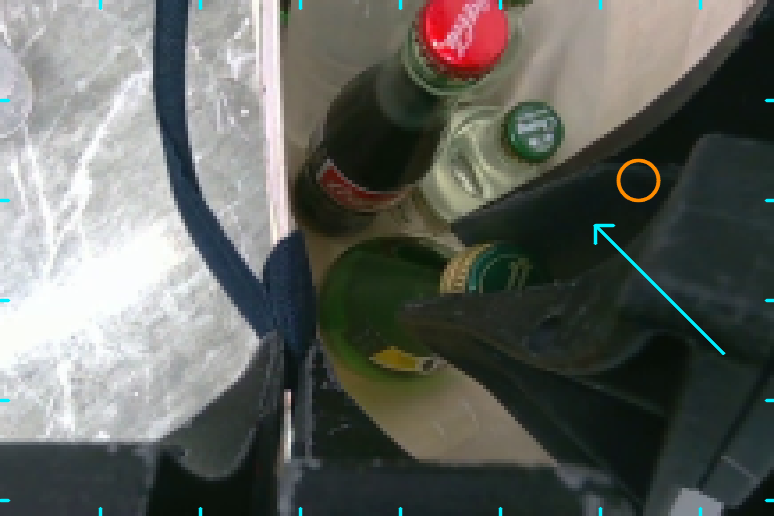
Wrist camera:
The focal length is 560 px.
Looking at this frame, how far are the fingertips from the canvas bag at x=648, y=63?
around 0.20 m

